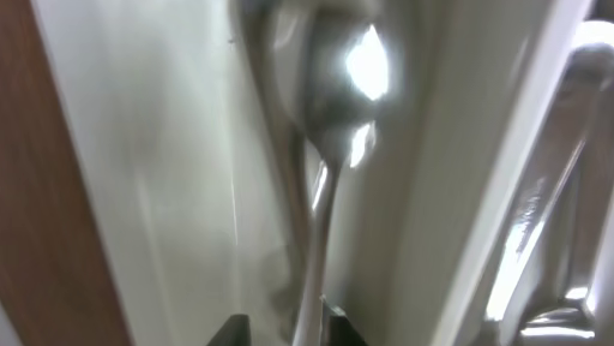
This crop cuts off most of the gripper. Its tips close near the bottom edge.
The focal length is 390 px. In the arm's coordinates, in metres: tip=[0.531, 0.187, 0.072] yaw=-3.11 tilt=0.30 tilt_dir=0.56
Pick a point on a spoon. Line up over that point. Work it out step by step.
Spoon: at (344, 66)
Spot straight below the gripper: (333, 179)
Offset right in the picture ~ 0.000 m
Offset up in the picture ~ 0.044 m
Picture right, in the arm's axes = (cos(yaw), sin(yaw)) = (cos(-3.11), sin(-3.11)) = (-1.000, -0.032)
Picture up, in the arm's axes = (-sin(yaw), cos(yaw)) = (0.032, -1.000)
Move = offset right * picture right + offset up * picture up = 0.000 * (-1.000, -0.032) + 0.044 * (0.032, -1.000) = (0.001, -0.044) m
Goal = tip + move = (0.531, 0.187) + (0.001, -0.044) = (0.532, 0.143) m
Distance to move = sqrt(0.001**2 + (-0.044)**2) = 0.044 m
Lined up before the move (within 0.02 m)? 0.044 >= 0.02, so no
